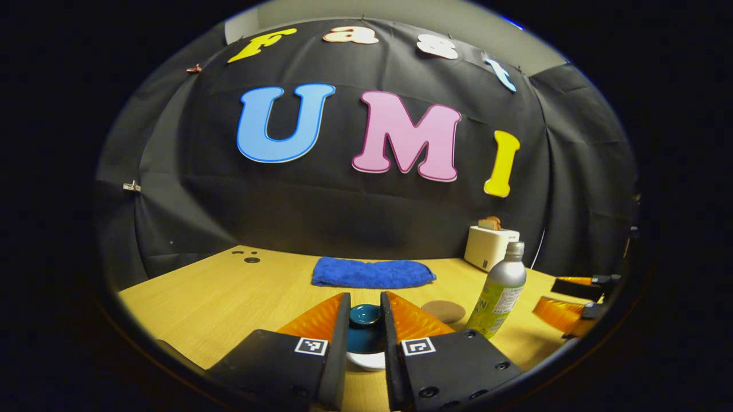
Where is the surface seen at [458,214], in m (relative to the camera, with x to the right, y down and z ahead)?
(0.325, 0.012, 0.587)

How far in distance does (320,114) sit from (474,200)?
0.62m

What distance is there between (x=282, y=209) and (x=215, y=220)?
305mm

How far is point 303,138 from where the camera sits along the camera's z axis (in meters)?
0.50

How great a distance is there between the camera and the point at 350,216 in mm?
569

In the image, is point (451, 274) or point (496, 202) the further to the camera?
point (496, 202)

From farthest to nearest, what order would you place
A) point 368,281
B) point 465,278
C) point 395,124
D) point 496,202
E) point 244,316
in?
point 496,202 > point 395,124 > point 465,278 > point 368,281 > point 244,316

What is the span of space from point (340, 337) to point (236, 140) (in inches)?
26.27

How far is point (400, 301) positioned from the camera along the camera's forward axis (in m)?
0.12

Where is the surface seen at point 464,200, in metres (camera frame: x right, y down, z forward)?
(0.340, -0.043, 0.575)

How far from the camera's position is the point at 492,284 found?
180 mm

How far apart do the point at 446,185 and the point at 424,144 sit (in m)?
0.17

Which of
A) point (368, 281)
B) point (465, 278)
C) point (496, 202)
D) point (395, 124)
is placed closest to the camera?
point (368, 281)

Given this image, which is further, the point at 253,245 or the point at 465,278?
the point at 253,245

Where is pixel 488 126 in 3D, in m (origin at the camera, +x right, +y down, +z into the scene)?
(0.465, -0.369, 0.511)

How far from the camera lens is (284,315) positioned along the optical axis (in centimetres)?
25.0

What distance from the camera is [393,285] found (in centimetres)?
41.5

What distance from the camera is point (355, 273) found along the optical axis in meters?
0.44

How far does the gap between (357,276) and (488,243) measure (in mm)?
430

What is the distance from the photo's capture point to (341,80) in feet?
1.55

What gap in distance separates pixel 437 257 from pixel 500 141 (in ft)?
1.88

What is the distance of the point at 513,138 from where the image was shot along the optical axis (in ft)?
1.67

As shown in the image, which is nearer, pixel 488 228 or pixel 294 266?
pixel 294 266
